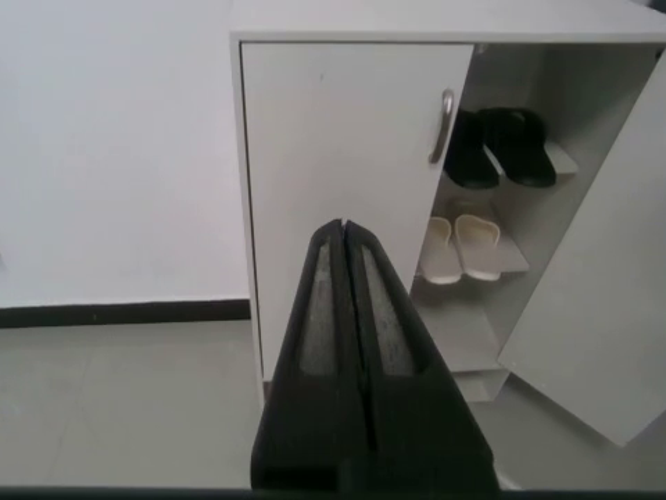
Along the camera's viewing axis, the spot at [40, 365] is 978 millimetres out.
Along the camera's viewing axis, the spot at [557, 332] is 799 millimetres out.
Along the camera's viewing axis, the spot at [641, 22] is 518 millimetres out.
Along the camera's viewing axis, the spot at [576, 217] is 676 millimetres out.
Along the camera's viewing axis, the spot at [654, 193] is 602 millimetres out.
